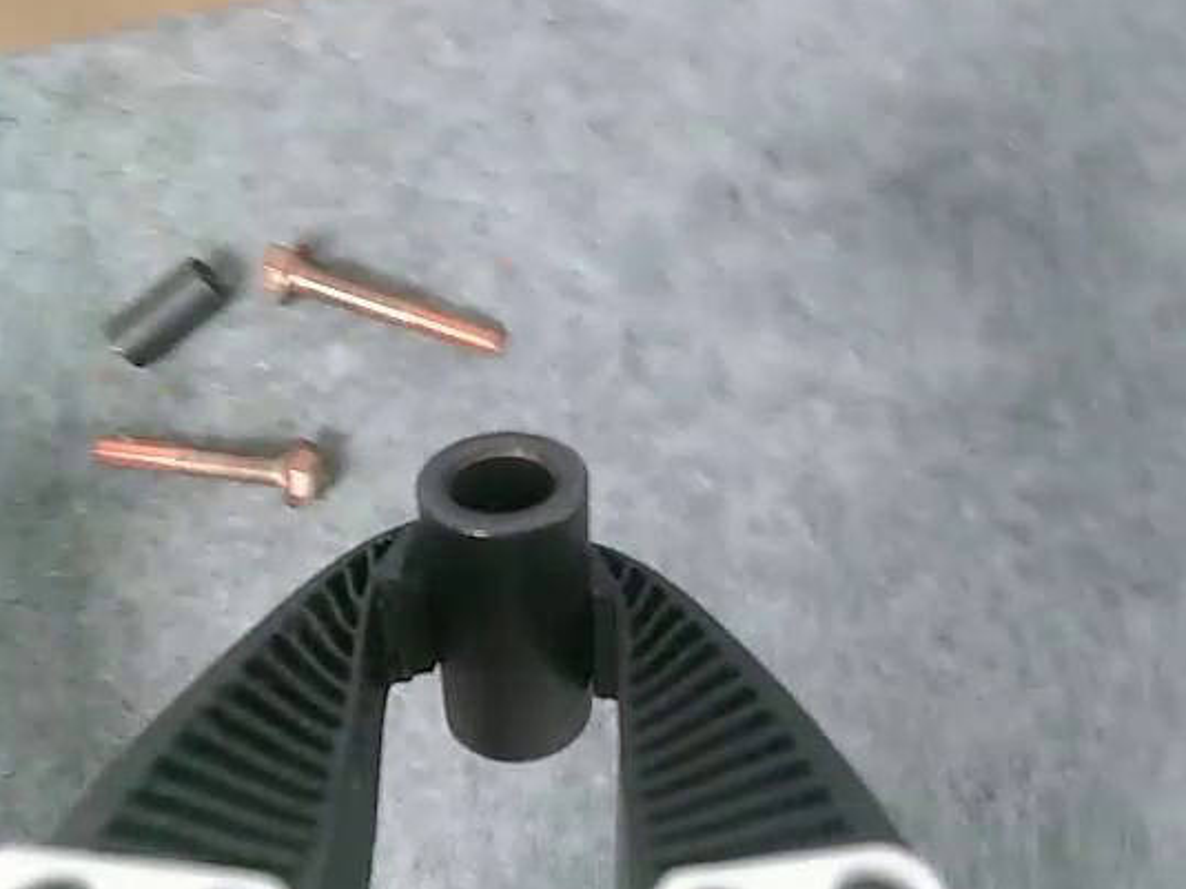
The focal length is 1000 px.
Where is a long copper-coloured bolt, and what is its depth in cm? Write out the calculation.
Location: (289, 276)
Edges: (264, 267), (498, 326)
Span in pixels = √((498 - 264)² + (326 - 267)²) = 241 px
Real span ≈ 7.2 cm
Depth = focal length · real span / span in pixels = 1000 · 7.2 / 241 = 29.9 cm
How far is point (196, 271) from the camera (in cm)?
30.1
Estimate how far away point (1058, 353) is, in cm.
29.1
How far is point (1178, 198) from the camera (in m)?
0.29
